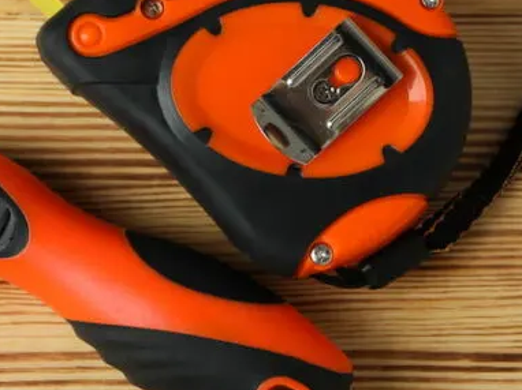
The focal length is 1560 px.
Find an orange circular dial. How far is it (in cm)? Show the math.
Pixel: (268, 60)
Edge pixels: (172, 70), (429, 111)
Span in the image = sqrt((429 - 172)**2 + (111 - 70)**2) = 260 px
Actual span ~ 5.5 cm
Depth = focal length * actual span / span in the image = 1560 * 5.5 / 260 = 33.0 cm
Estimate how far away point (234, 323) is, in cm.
32.4
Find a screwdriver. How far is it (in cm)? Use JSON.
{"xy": [89, 272], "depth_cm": 32.6}
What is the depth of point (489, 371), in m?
0.350
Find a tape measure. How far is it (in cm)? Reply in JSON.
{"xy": [278, 68], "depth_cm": 32.9}
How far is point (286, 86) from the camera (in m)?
0.327
